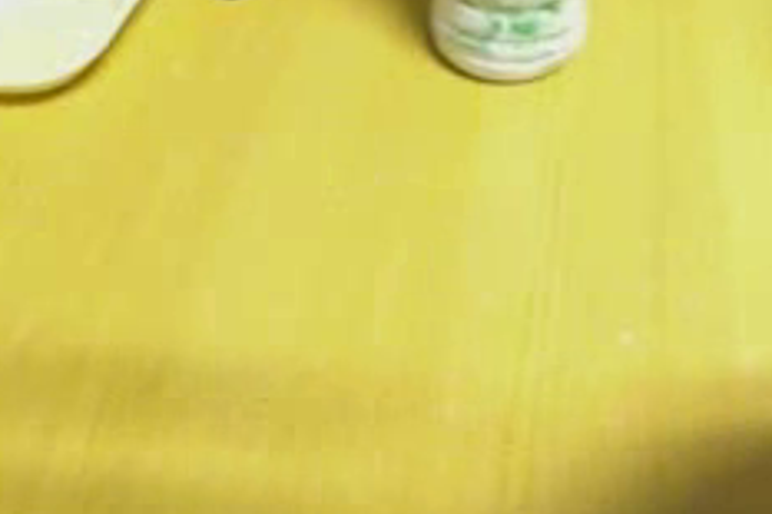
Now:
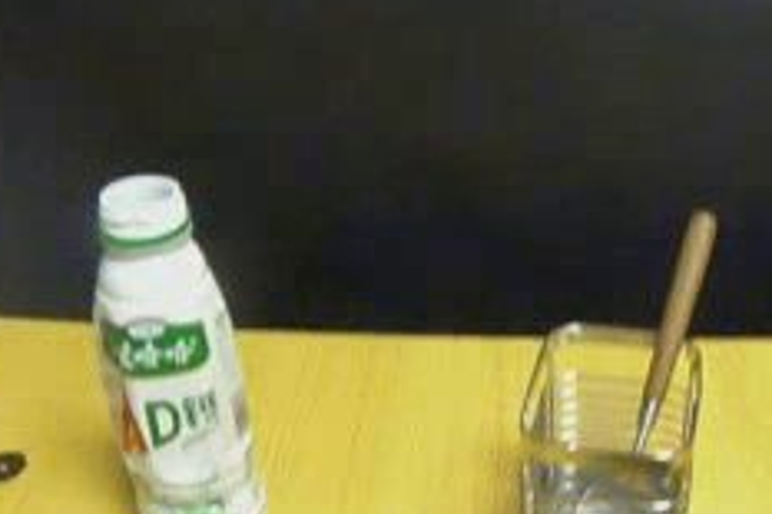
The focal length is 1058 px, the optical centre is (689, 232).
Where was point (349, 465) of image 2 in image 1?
out of view
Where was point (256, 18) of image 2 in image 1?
out of view
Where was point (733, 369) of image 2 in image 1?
out of view
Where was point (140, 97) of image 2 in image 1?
out of view
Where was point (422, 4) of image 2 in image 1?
out of view
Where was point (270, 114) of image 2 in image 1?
out of view
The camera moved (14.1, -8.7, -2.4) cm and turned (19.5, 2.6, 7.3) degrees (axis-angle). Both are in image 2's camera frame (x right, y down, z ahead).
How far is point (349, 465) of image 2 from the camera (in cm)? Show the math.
Match in image 1: out of view, so can't triangulate
Depth by eye ≈ 53.7 cm
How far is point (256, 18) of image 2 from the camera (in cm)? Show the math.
Match in image 1: out of view, so can't triangulate
Depth by eye ≈ 63.0 cm
